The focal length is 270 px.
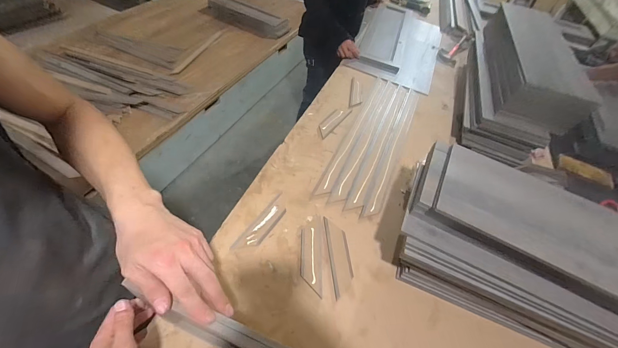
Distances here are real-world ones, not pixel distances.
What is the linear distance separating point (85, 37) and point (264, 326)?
7.661 feet

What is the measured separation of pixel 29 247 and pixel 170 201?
133.4cm

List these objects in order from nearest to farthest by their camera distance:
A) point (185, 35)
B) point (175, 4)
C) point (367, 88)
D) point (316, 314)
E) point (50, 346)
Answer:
point (50, 346)
point (316, 314)
point (367, 88)
point (185, 35)
point (175, 4)

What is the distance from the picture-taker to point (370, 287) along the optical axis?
1.883 ft

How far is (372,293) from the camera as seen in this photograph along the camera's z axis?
1.866ft

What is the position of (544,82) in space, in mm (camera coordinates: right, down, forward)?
(638, -248, 727)

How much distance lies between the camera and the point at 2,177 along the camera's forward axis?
316mm

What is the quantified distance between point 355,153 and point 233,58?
1419 millimetres

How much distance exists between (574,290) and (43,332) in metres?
0.81

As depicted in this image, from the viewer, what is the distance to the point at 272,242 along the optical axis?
2.000 feet

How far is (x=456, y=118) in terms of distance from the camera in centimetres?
101.7

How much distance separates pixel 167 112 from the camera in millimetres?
1528

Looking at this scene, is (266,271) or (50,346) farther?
(266,271)

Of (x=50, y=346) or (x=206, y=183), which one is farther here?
(x=206, y=183)

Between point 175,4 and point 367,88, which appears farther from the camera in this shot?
point 175,4

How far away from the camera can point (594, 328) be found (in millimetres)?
442

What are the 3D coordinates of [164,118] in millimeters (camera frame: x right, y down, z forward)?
(-814, -315, 1511)

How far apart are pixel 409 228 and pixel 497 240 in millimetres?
136

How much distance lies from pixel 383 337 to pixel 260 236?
1.052 feet

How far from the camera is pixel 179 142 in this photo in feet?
5.18

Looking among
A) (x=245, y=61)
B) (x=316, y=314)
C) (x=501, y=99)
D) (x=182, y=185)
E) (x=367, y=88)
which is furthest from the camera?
(x=245, y=61)

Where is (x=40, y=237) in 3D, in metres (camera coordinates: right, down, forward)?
(-0.358, 0.085, 0.357)

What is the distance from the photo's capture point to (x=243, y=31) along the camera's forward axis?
2059 mm
